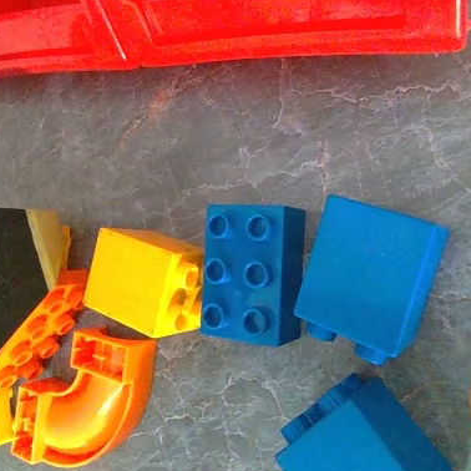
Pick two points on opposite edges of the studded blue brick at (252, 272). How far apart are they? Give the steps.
True span ≈ 4.7 cm
Edges: (249, 342), (256, 206)
Span in pixels = √((256 - 249)² + (342 - 206)²) = 136 px
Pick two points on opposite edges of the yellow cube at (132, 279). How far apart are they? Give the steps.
True span ≈ 4.4 cm
Edges: (91, 270), (199, 295)
Span in pixels = √((199 - 91)² + (295 - 270)²) = 111 px
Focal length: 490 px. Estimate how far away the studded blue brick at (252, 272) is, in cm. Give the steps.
Depth = focal length · true span / span in pixels = 490 · 4.7 / 136 = 16.9 cm
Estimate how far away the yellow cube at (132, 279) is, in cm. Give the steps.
Depth = focal length · true span / span in pixels = 490 · 4.4 / 111 = 19.4 cm
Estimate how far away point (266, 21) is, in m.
0.158
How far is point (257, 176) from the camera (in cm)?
19.5
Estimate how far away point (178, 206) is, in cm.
21.3
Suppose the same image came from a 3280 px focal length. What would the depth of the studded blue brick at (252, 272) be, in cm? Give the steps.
Depth = focal length · true span / span in pixels = 3280 · 4.7 / 136 = 113.4 cm
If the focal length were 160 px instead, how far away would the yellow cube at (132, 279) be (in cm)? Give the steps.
Depth = focal length · true span / span in pixels = 160 · 4.4 / 111 = 6.3 cm
